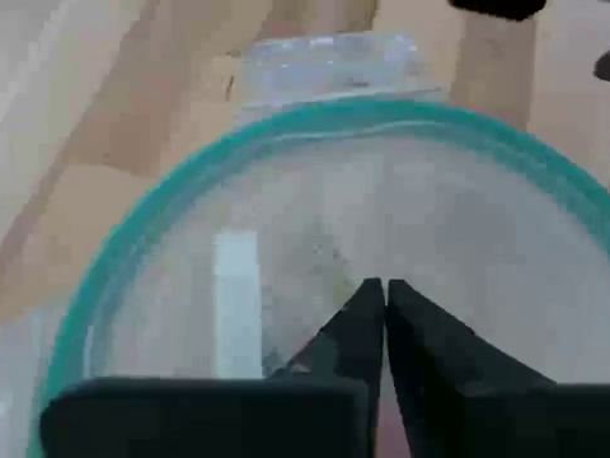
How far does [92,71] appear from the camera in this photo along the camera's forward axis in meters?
0.203

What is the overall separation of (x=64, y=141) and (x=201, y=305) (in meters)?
0.102

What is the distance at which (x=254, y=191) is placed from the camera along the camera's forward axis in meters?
0.167

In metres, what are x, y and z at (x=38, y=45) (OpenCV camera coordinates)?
(-0.127, -0.088, 0.207)

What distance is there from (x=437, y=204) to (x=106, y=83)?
0.533 ft

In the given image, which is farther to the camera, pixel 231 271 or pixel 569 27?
pixel 569 27

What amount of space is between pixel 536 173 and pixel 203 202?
0.135m

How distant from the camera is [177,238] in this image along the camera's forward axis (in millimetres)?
164

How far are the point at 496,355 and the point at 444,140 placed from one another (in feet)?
0.401

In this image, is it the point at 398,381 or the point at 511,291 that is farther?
the point at 511,291

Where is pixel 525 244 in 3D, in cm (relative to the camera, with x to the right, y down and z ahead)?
(8.9, 0.6, 15.9)

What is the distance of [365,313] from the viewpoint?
0.272ft

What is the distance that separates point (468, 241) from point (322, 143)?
7.2cm

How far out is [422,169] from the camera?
0.167 m

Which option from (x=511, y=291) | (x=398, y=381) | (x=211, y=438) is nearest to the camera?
(x=211, y=438)

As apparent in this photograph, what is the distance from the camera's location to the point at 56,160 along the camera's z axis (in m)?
0.188

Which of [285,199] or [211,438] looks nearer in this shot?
[211,438]

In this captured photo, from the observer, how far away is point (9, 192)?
0.601ft

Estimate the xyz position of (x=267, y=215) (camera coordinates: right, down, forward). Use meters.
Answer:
(-0.015, -0.005, 0.166)

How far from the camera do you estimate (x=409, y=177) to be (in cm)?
16.7

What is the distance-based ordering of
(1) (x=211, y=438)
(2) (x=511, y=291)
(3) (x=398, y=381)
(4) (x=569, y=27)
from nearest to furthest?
1. (1) (x=211, y=438)
2. (3) (x=398, y=381)
3. (2) (x=511, y=291)
4. (4) (x=569, y=27)

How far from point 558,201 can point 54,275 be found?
8.07 inches

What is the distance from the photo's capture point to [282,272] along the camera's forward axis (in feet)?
0.525
